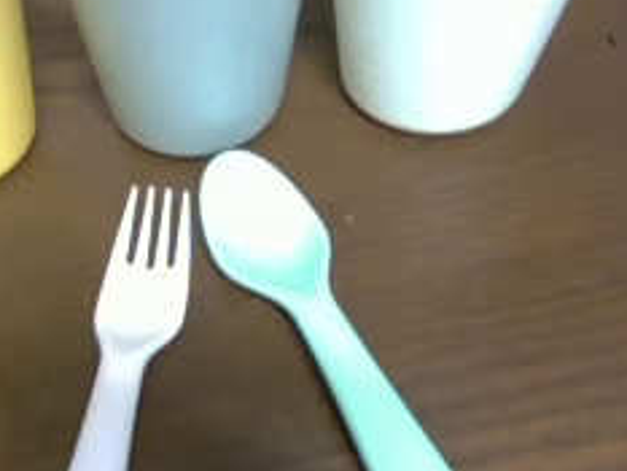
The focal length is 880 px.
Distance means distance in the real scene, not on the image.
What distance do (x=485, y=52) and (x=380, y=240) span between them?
59 millimetres

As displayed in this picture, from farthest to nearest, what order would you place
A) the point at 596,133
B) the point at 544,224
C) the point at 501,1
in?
1. the point at 596,133
2. the point at 544,224
3. the point at 501,1

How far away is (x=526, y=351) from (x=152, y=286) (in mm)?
103

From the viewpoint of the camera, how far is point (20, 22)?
10.01 inches

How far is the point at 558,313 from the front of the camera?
25.4cm

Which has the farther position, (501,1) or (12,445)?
(501,1)

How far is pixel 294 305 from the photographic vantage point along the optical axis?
24.5 centimetres

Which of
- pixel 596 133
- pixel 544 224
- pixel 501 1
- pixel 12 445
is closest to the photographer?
pixel 12 445

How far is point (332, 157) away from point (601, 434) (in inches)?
4.50

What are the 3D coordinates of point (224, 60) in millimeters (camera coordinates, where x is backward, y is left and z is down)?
(-253, 26, -49)

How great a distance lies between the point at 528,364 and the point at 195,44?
0.405 ft

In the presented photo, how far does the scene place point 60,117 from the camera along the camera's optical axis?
297 millimetres

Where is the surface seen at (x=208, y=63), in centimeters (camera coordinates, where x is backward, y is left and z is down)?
(-25.2, 3.0, -4.8)

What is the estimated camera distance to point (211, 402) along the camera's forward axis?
0.758ft

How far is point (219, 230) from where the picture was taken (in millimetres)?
261

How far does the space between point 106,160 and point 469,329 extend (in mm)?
126

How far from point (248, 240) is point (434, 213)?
57mm

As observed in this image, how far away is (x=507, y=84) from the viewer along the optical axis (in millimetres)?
283

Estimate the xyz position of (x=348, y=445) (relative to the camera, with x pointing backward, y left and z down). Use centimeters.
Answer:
(-22.5, -0.8, 5.4)

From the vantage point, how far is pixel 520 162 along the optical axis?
0.288 m

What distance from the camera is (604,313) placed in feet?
0.835

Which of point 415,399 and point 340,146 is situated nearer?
point 415,399
